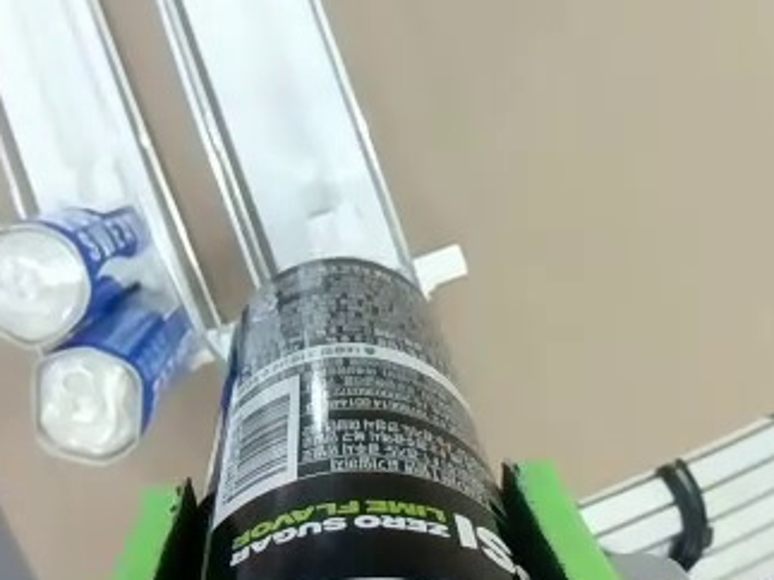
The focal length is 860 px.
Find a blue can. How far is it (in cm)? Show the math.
Pixel: (101, 384)
Edges: (62, 345), (156, 407)
Span in the image = √((156 − 62)² + (407 − 345)²) = 113 px
Physical span ≈ 4.7 cm
Depth = focal length × physical span ÷ span in the image = 860 × 4.7 ÷ 113 = 35.8 cm
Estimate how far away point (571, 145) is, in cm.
47.0
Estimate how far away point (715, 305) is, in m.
0.483
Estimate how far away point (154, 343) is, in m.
0.386
